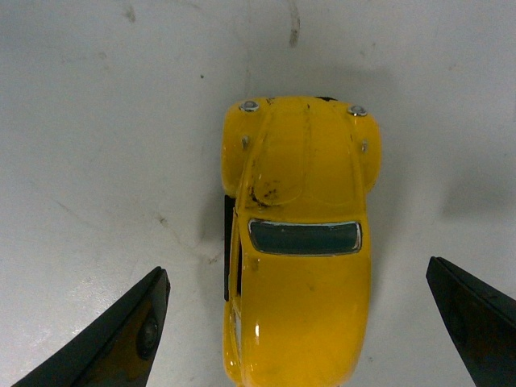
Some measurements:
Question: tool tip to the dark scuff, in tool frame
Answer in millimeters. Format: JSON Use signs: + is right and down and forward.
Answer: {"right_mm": -7, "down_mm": -29, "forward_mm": -4}

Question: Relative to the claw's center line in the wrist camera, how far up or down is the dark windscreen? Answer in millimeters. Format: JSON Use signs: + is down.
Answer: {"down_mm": -20}

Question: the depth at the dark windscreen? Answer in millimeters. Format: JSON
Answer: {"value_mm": 81}

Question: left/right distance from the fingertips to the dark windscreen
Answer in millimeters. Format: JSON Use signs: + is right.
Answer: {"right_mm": 4}

